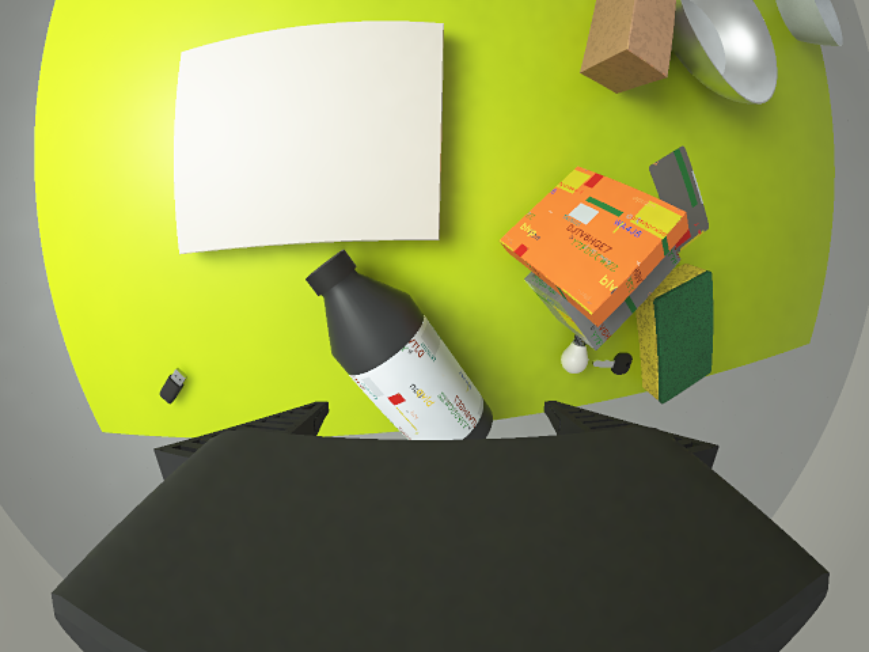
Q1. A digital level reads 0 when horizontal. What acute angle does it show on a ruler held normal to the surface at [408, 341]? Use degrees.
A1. 54

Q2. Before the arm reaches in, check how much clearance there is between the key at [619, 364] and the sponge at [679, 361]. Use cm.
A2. 1

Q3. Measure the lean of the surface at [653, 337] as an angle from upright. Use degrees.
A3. 3

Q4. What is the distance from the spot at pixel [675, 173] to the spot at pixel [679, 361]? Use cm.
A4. 17

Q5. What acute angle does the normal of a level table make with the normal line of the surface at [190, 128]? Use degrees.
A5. 0

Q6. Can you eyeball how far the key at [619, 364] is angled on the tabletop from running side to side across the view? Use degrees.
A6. 7

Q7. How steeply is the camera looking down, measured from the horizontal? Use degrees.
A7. 68

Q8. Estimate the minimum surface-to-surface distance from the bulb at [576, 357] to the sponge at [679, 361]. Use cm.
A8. 6

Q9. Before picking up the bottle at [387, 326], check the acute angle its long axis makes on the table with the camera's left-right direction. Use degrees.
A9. 57

